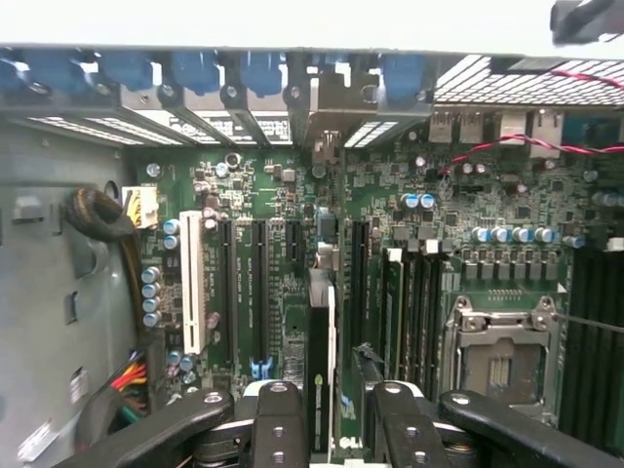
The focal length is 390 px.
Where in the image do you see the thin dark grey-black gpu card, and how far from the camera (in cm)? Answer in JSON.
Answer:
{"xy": [319, 351], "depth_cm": 16.8}

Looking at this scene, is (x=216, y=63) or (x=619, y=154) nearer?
(x=216, y=63)

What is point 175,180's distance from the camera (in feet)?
0.761

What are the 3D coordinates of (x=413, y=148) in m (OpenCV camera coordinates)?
(0.062, -0.054, 0.232)

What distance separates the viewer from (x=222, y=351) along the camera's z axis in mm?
243

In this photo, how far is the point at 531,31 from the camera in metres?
0.084

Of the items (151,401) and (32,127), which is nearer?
(32,127)

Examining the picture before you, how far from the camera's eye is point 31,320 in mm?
154

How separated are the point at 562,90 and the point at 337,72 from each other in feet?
0.380

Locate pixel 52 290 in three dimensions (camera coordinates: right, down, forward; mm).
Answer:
(-113, 23, 166)

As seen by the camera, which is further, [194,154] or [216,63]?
[194,154]

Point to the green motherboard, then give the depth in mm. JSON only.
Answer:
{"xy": [390, 194], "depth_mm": 237}

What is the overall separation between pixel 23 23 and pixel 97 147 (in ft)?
0.425

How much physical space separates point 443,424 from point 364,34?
0.093m

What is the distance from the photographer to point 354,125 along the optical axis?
0.476 feet

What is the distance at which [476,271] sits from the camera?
23.9 centimetres

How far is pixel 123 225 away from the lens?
18.9cm

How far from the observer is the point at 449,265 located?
0.243 metres

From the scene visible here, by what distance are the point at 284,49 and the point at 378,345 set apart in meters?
0.202
